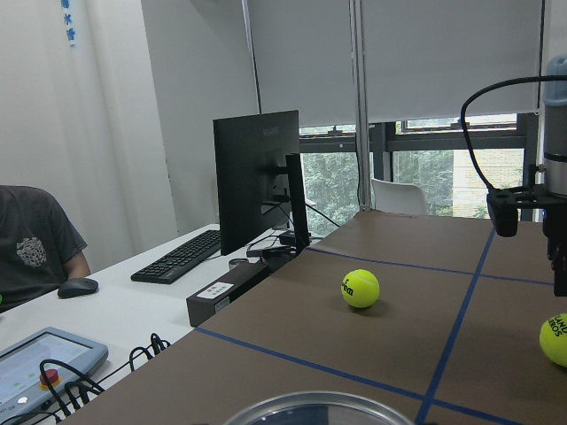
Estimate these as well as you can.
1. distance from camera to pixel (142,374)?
23.9 inches
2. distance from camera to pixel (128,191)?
96.9 inches
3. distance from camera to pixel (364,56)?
49.0 inches
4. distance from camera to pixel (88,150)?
91.9 inches
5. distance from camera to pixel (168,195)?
90.9 inches
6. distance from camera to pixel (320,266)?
37.0 inches
